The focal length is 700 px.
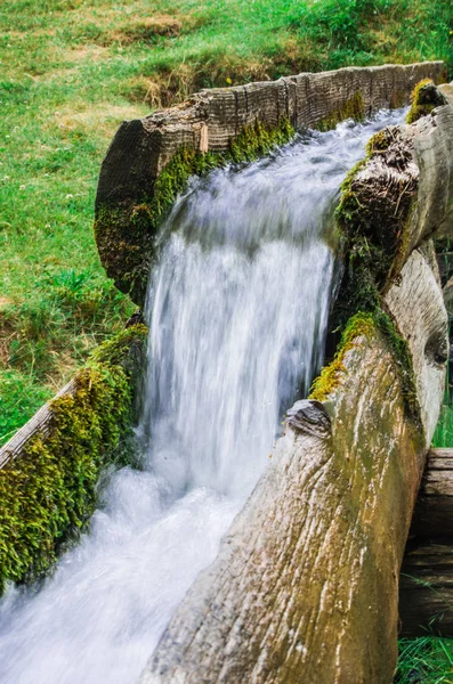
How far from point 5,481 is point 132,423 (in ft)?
2.81

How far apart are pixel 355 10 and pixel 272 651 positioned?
36.7 ft

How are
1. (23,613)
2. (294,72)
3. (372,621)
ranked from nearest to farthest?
(372,621) < (23,613) < (294,72)

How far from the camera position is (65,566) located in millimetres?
2678

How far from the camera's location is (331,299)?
3.06 m

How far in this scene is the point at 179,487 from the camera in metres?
3.19

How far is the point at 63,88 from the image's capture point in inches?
391

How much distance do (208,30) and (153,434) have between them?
401 inches

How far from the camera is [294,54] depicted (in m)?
10.2

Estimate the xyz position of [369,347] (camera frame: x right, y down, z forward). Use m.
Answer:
(0.56, 0.02, 2.72)

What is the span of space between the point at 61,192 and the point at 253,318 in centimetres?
449

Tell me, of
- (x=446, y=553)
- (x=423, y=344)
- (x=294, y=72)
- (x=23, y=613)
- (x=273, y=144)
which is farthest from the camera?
(x=294, y=72)

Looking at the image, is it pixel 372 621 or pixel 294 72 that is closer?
pixel 372 621

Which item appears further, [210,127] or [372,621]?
[210,127]

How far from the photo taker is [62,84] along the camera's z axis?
10102mm

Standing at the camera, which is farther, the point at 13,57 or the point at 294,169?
the point at 13,57

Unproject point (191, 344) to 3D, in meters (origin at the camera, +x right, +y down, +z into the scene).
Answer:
(-0.17, 0.01, 3.38)

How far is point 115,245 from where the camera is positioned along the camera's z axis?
3463mm

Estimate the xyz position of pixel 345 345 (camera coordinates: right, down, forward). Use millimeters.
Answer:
(458, 15, 2689)

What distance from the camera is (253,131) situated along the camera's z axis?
4234 millimetres

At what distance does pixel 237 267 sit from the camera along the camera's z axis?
338cm

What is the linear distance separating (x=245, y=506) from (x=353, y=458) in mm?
457

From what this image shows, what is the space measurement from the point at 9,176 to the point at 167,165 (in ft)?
14.6
